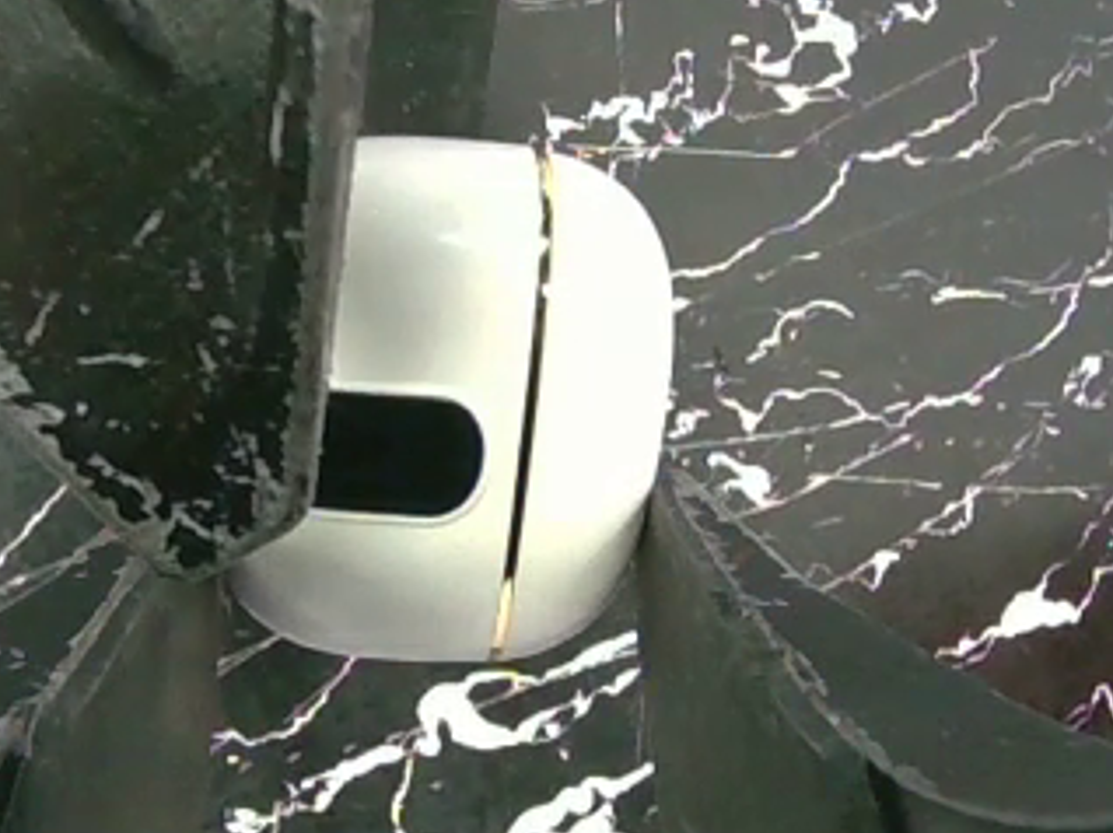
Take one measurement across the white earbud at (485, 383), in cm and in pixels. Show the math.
Physical size ≈ 5.2 cm
Endpoints: (407, 659), (551, 154)
Size in pixels = sqrt((551 - 407)^2 + (659 - 154)^2) = 525 px
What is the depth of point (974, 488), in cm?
41.8
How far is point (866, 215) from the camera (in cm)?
43.1
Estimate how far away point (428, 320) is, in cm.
12.3
